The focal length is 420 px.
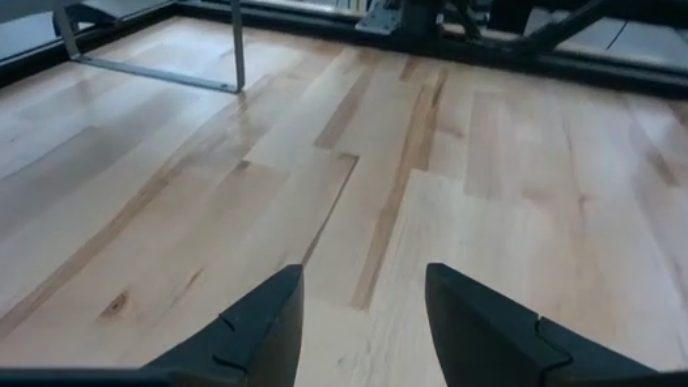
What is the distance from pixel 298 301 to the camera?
90 mm

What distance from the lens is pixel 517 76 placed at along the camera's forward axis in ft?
1.80

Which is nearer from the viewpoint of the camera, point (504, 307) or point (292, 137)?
point (504, 307)

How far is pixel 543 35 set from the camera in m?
0.53

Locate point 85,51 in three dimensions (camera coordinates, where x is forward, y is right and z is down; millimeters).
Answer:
(496, -308, -169)

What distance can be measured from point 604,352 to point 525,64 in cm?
55.7

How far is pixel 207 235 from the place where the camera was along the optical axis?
0.27 metres

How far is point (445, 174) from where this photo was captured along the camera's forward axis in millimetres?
350

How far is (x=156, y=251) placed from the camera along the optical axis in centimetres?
25.3

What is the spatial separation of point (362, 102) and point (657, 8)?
0.62m

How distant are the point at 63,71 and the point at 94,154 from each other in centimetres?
19.3

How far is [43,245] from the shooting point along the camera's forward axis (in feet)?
0.82

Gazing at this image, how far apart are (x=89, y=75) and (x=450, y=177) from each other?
392mm

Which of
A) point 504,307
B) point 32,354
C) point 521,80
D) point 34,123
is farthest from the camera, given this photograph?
point 521,80

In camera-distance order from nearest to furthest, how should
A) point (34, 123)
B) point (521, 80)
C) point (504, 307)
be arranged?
1. point (504, 307)
2. point (34, 123)
3. point (521, 80)

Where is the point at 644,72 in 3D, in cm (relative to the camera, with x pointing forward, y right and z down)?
(54.2, 37.4, -15.1)

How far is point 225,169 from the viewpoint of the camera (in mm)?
331

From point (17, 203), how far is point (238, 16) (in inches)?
9.68

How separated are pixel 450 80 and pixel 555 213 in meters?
0.25

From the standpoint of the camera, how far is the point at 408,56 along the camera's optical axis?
57.6 cm

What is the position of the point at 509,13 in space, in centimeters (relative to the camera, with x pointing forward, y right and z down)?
(89.4, 34.1, -37.1)

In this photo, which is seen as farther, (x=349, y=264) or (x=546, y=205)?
(x=546, y=205)

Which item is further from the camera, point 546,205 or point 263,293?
point 546,205
